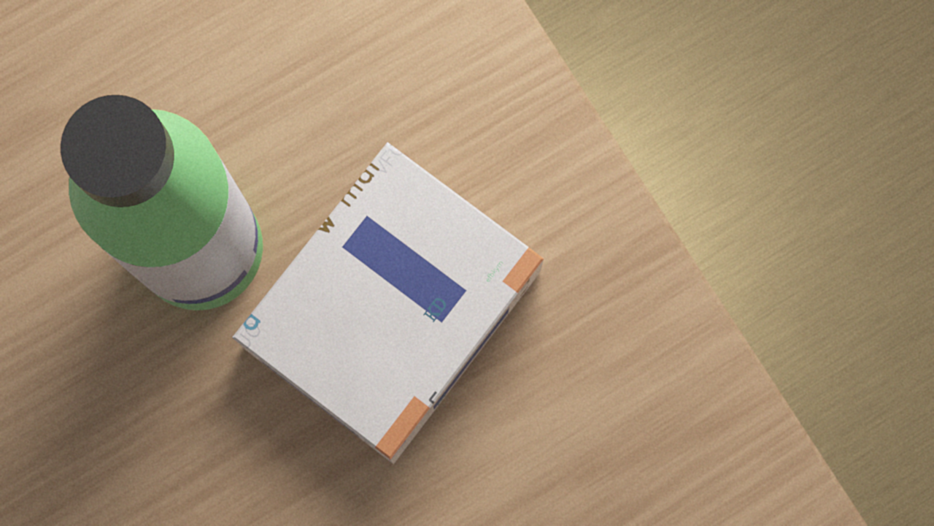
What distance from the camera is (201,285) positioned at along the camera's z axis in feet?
1.76

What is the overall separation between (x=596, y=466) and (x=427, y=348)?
7.8 centimetres

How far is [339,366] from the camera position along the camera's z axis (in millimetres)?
550

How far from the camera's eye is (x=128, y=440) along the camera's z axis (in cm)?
57.2

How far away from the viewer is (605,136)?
1.947ft

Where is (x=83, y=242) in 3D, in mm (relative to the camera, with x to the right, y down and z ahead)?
(-144, -8, 585)

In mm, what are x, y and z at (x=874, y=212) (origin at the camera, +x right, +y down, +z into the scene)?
(366, -45, 1396)

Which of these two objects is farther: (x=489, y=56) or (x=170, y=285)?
(x=489, y=56)

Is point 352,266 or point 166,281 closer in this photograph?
point 166,281

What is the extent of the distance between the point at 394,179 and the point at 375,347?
6.1 centimetres

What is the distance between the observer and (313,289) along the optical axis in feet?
1.82

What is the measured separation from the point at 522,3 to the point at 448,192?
3.57 inches

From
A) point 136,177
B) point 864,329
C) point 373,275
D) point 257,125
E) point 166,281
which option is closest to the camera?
point 136,177

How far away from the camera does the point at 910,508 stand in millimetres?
1347

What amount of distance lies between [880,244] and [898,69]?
164 millimetres

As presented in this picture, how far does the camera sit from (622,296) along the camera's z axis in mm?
582

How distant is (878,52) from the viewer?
4.671 feet
